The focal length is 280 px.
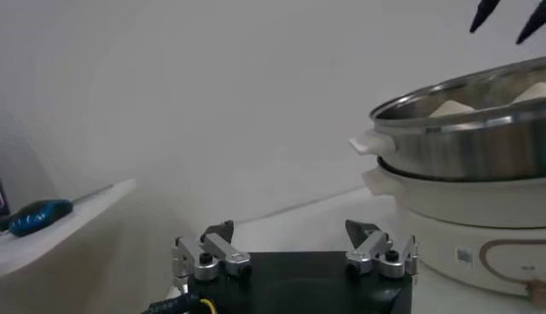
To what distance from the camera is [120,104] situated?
66.0cm

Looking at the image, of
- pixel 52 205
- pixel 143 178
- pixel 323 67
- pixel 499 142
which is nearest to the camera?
pixel 499 142

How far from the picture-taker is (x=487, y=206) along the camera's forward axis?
28.7cm

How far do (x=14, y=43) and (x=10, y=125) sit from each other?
192 millimetres

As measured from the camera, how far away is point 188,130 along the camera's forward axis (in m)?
0.68

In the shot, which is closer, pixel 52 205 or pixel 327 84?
pixel 52 205

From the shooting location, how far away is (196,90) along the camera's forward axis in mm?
656

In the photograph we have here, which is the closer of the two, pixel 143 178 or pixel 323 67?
pixel 323 67

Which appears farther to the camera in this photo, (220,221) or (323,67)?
(220,221)

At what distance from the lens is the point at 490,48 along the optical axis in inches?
25.00

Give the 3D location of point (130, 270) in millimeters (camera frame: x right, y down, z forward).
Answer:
(-395, 299, 754)

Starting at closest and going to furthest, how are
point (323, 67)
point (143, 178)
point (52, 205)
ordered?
point (52, 205), point (323, 67), point (143, 178)

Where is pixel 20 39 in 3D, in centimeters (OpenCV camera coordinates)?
(-57.3, -26.9, 62.4)

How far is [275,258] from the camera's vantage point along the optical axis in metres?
0.17

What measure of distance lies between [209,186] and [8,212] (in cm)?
43.0

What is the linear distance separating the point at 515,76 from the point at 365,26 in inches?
12.18

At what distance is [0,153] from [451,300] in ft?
3.17

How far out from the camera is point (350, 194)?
695 mm

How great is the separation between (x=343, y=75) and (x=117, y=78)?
0.53 metres

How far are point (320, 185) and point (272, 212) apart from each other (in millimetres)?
141

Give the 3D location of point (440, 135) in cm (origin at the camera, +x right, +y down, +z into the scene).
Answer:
(17.2, -2.5, 29.0)

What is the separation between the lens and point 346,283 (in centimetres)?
14.3

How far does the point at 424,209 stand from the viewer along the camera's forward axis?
1.144 ft
